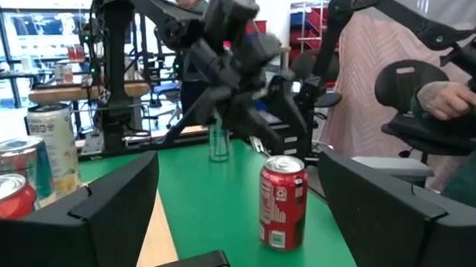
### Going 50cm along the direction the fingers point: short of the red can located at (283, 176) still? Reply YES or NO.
NO

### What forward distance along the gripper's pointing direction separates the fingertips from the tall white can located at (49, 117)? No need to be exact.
27cm forward.

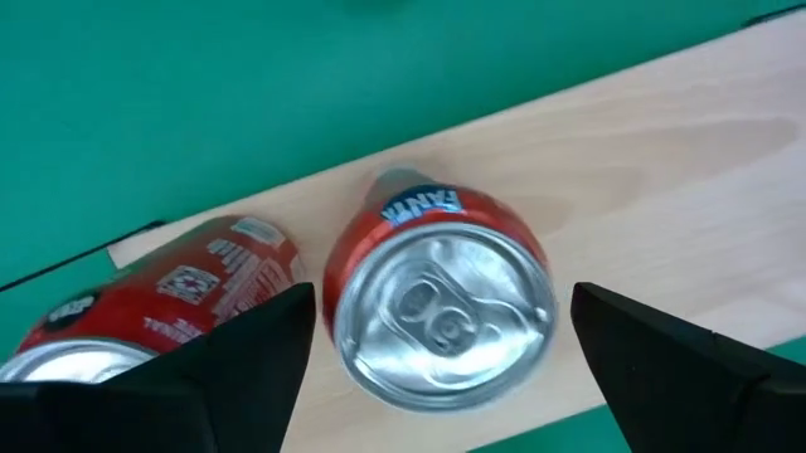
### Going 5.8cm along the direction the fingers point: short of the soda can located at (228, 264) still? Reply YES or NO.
NO

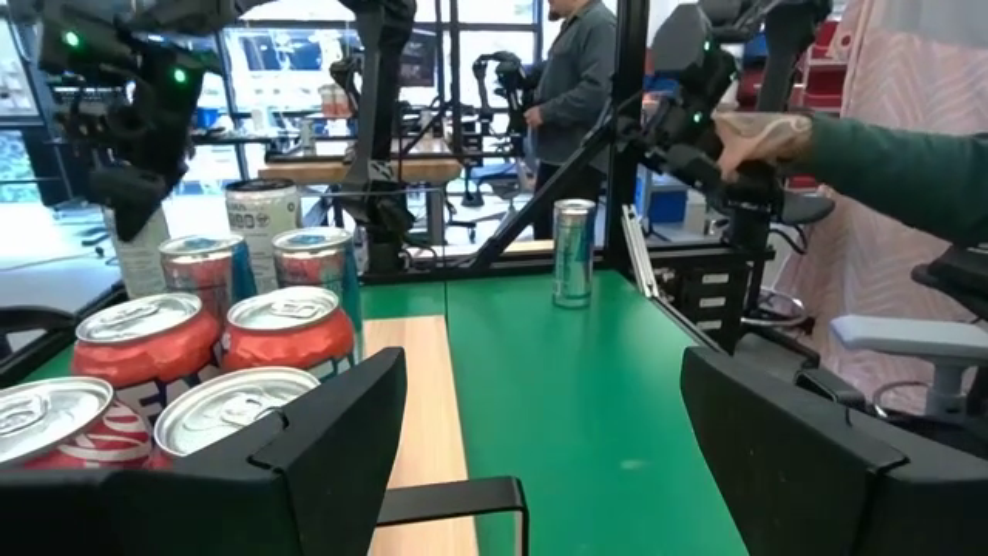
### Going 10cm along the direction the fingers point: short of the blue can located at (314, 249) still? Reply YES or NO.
YES

